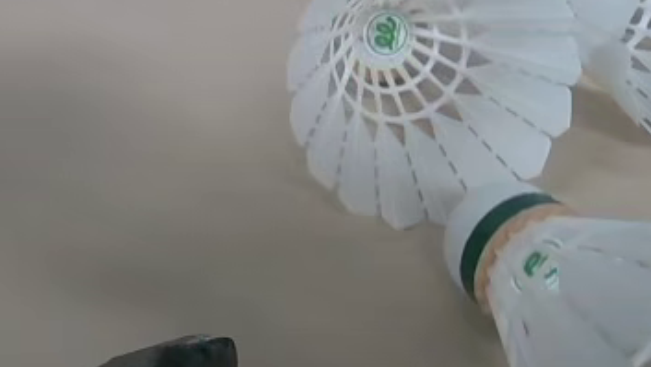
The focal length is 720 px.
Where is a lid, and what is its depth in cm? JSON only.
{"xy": [487, 207], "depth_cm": 14.9}
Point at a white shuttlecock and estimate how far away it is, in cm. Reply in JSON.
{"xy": [434, 63], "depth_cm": 17.8}
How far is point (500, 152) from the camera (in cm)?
17.4
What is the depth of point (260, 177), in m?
0.184
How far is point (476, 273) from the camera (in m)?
0.144
